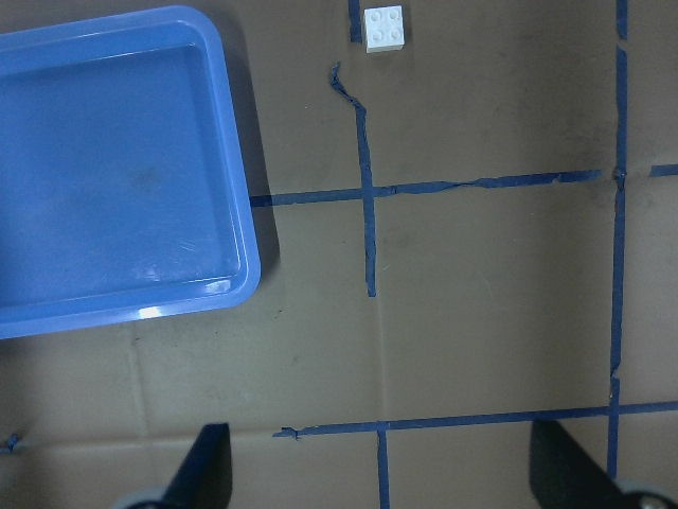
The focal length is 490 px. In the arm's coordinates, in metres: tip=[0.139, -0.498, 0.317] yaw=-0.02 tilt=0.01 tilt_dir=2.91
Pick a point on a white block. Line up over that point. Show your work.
White block: pixel (385, 34)
Going straight down, the gripper lands at: (358, 278)
Gap right in the picture ≈ 0.027 m
Gap up in the picture ≈ 0.216 m
Picture right, in the arm's axes = (cos(yaw), sin(yaw)) = (cos(-0.02), sin(-0.02)) = (1.000, -0.020)
Picture up, in the arm's axes = (-sin(yaw), cos(yaw)) = (0.020, 1.000)
Move = gap right × picture right + gap up × picture up = 0.027 × (1.000, -0.020) + 0.216 × (0.020, 1.000) = (0.031, 0.215) m
Target = tip + move = (0.139, -0.498) + (0.031, 0.215) = (0.170, -0.283) m
Distance to move = √(0.031² + 0.215²) = 0.217 m
Lined up to begin with (within 0.02 m)? 0.217 ≥ 0.02, so no
